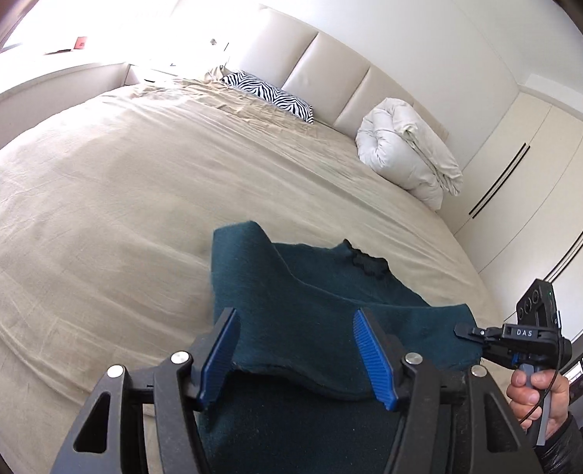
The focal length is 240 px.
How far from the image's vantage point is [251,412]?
139 millimetres

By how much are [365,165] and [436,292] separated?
2.792 feet

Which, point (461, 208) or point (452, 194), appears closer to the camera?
point (452, 194)

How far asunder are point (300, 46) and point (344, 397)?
1.84 meters

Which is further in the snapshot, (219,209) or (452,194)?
(452,194)

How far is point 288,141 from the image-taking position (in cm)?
77.6

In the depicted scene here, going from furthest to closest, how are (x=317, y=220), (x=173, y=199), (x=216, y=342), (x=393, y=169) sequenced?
1. (x=393, y=169)
2. (x=317, y=220)
3. (x=173, y=199)
4. (x=216, y=342)

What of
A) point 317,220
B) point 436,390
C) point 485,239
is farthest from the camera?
point 485,239

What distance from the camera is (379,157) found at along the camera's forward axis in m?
1.16

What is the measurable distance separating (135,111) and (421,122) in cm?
133.5

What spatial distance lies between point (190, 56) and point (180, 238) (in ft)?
6.40

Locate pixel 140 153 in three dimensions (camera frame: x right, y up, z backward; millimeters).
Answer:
(-244, 137, -309)

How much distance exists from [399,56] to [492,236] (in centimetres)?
160.2

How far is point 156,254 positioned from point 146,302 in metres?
0.06

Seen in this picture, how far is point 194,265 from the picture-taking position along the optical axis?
22.8cm

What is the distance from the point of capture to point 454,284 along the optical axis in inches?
24.55

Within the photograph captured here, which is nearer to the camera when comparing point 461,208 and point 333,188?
point 333,188

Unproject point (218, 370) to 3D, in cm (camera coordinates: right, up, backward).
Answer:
(-2.7, -4.9, -7.5)

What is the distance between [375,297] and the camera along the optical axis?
347mm

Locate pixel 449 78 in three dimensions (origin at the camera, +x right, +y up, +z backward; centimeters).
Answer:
(130.9, 135.9, -132.1)

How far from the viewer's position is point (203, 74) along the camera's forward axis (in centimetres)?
106.0

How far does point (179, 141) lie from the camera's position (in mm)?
395

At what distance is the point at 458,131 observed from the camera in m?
1.61
